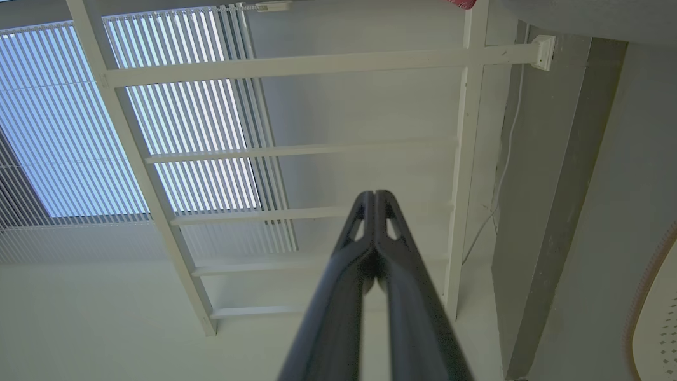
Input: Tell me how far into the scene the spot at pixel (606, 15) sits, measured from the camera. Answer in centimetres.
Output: around 20.0 cm
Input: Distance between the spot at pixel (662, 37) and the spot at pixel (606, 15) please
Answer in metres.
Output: around 0.042 m
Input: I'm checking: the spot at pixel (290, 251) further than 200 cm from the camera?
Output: no
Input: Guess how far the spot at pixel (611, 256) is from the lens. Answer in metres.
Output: around 0.587 m
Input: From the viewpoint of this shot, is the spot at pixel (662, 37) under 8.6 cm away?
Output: no
